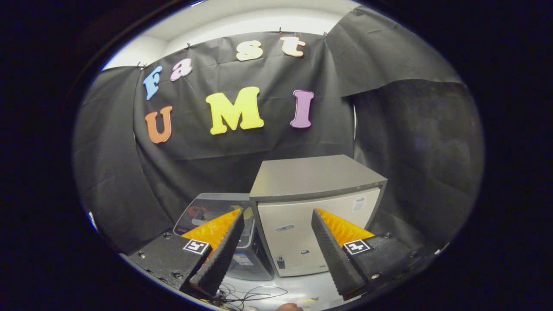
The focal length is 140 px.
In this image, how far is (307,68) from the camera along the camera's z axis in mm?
429

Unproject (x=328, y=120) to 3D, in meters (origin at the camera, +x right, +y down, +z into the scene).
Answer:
(0.187, -0.166, 0.503)

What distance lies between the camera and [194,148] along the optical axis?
45.9 cm

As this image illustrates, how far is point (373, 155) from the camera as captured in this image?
0.508 metres

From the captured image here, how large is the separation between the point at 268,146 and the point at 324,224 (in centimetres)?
40.9

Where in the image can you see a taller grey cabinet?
(315,203)

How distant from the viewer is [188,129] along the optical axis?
43.8 cm

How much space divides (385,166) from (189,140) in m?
0.827

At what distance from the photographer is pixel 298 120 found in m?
0.479

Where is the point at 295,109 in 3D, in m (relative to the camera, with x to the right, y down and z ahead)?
(0.053, -0.194, 0.469)

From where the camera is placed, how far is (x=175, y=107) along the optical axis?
1.326 ft

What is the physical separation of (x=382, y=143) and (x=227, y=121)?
0.621 m

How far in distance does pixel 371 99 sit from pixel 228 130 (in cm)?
58.8

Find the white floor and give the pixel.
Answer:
(298, 280)

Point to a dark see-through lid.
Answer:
(207,207)

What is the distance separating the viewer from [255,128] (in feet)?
1.552

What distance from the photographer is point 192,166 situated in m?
0.472
